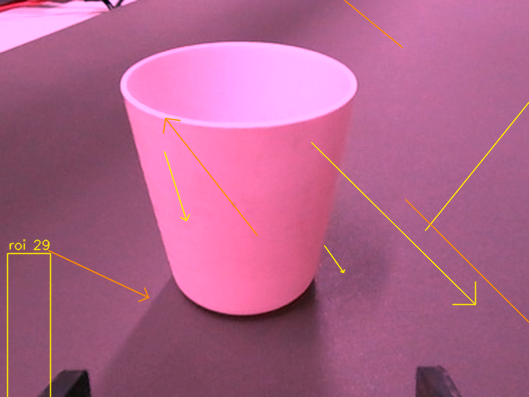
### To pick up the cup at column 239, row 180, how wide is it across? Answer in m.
0.07 m.

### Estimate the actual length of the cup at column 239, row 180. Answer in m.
0.10 m.

